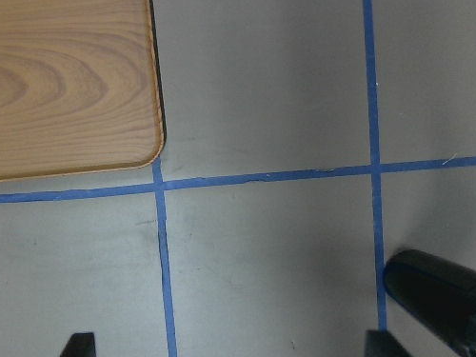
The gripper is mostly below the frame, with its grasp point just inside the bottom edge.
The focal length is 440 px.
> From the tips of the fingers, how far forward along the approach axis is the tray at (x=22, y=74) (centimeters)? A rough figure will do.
That'd be 35 centimeters.
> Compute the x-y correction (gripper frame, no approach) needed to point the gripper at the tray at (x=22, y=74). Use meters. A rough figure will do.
The gripper should go 0.20 meters to the left and 0.14 meters up.
